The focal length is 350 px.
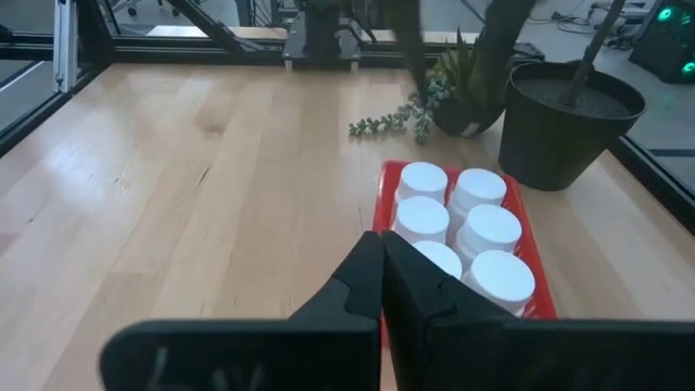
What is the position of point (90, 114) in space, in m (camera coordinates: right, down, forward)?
(-0.336, -0.105, 0.459)

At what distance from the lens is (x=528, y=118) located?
13.10 inches

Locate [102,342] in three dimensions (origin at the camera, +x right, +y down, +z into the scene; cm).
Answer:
(-16.7, 10.1, 23.9)

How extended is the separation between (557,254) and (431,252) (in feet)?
0.547

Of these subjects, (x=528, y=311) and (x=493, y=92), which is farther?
(x=493, y=92)

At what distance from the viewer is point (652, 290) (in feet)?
0.934

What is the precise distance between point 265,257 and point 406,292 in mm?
240

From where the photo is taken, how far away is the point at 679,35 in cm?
257.4

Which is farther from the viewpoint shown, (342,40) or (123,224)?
(342,40)

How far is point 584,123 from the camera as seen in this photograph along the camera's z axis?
11.94 inches

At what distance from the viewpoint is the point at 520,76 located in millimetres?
369

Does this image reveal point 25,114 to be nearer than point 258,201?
No

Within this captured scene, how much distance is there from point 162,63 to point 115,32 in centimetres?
8.5

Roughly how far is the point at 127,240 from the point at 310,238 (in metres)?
0.159

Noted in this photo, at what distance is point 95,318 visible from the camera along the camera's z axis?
9.93 inches

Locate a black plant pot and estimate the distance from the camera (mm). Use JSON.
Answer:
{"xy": [570, 125], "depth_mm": 310}

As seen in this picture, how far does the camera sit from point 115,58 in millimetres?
574

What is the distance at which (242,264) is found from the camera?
29.2cm
